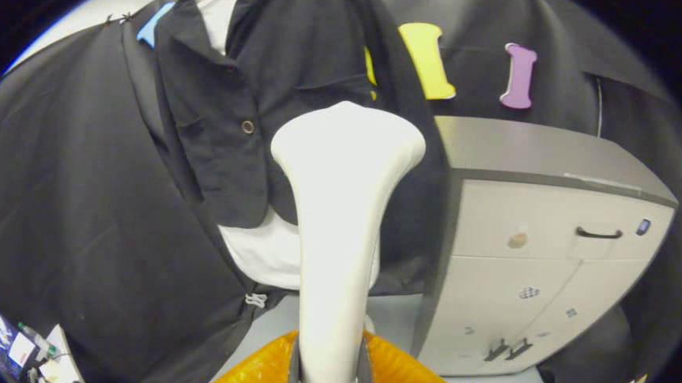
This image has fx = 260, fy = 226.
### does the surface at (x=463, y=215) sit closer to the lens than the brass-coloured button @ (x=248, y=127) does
yes

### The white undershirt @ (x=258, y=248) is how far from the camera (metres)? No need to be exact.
The depth is 0.44 m.

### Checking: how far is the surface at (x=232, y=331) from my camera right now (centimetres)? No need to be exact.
Somewhere near 116 cm.

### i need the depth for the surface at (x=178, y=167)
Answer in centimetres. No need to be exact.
Depth: 46 cm.

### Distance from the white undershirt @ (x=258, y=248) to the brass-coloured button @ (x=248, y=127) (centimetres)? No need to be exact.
Roughly 25 cm.

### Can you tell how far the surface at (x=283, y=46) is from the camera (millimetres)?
Somewhere near 296 mm.

